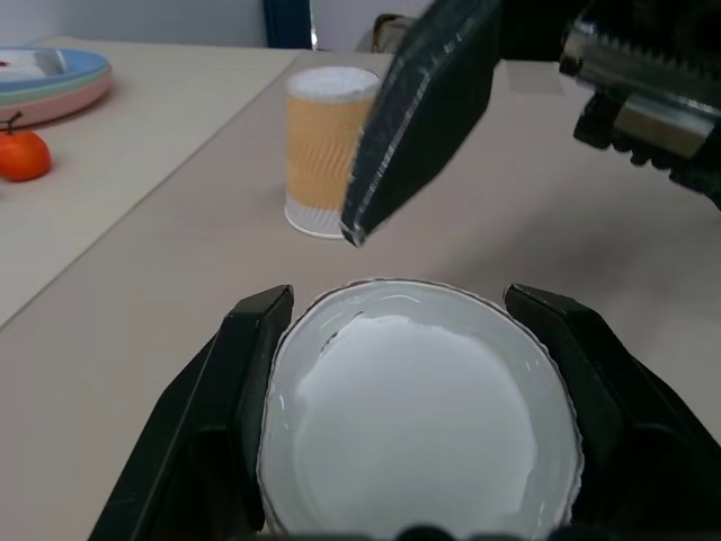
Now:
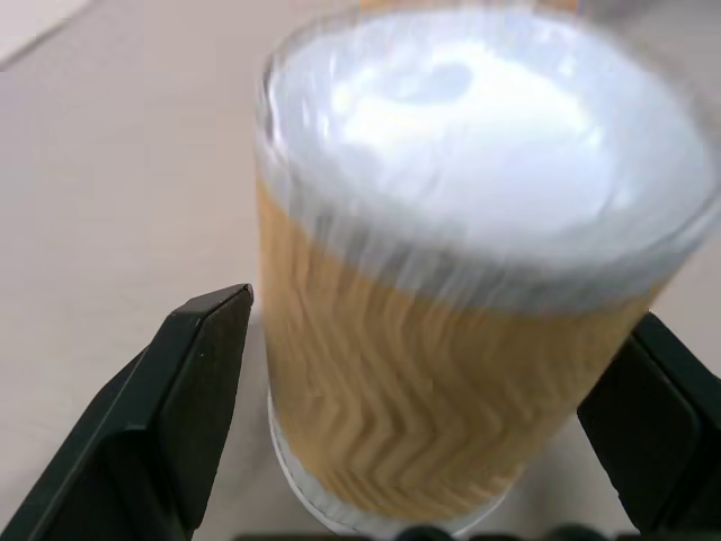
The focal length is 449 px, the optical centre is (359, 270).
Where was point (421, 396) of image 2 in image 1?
moved
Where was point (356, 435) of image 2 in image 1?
moved
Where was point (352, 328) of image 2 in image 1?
moved
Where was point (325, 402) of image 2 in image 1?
moved
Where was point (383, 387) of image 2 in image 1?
moved
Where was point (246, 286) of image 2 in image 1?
on the gripper
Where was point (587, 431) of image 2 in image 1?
on the gripper
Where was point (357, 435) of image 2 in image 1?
moved
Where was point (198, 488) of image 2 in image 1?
on the gripper
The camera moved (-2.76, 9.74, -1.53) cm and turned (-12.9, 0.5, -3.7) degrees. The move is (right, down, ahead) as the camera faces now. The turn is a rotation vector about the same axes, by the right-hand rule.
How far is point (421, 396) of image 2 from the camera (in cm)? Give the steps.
Same point in image 1: it moved, so can't triangulate
Depth by eye ≈ 5.8 cm
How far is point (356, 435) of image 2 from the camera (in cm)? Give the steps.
Same point in image 1: it moved, so can't triangulate
Depth by eye ≈ 6.6 cm
